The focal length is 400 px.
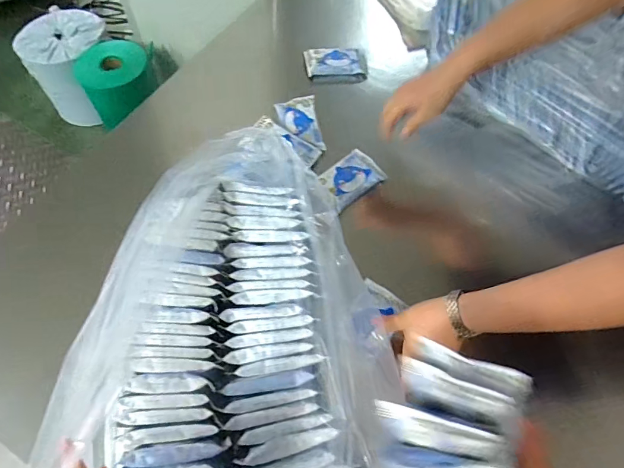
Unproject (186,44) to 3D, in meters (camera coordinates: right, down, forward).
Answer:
(-0.541, -0.813, 1.686)

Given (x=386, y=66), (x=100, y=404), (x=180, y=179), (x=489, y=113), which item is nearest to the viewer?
(x=100, y=404)

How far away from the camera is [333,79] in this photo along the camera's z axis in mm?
931

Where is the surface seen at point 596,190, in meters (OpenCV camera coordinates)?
(0.567, -0.087, 0.842)

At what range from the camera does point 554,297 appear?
46.5 cm

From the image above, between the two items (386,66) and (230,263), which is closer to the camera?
(230,263)

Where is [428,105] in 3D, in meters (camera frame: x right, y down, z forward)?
(0.182, -0.204, 0.649)

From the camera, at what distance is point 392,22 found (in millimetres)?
1057

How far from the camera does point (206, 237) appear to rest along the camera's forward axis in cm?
60.5

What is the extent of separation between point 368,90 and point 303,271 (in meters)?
0.644

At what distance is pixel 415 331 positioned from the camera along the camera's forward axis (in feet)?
1.813

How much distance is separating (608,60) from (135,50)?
1483 mm

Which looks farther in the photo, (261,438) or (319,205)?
(319,205)

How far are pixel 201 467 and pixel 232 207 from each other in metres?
0.361

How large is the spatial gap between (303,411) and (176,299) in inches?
9.17

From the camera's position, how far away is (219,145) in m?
0.599

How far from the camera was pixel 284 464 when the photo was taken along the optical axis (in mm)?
479

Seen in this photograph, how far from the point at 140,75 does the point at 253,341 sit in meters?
1.404

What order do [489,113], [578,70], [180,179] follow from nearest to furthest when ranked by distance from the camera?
[180,179] → [578,70] → [489,113]

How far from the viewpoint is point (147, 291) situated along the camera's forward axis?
0.543 m

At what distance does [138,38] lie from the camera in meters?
1.639

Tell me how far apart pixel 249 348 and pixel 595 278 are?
0.406 m

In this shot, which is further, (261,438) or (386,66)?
(386,66)
